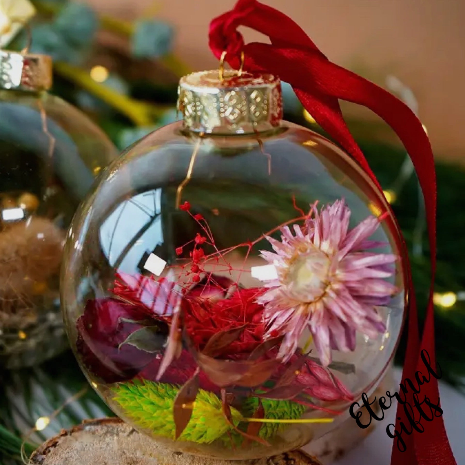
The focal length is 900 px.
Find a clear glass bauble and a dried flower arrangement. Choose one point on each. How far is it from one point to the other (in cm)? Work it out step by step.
Clear glass bauble: at (231, 289), depth ≈ 21.9 cm
Dried flower arrangement: at (239, 329), depth ≈ 19.9 cm
Gap in the image plane ≈ 0.8 cm
Depth gap = 21.9 - 19.9 = 2.0 cm
Straight-line distance = sqrt(gap in the image plane^2 + depth gap^2) = sqrt(0.8^2 + 2.0^2) = 2.2 cm
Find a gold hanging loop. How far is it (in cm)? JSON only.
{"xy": [223, 65], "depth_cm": 21.3}
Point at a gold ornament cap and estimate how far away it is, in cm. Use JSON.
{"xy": [229, 102], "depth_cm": 20.7}
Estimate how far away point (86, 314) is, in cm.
21.5
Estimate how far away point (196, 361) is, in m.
0.197
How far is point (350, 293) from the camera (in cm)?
19.5
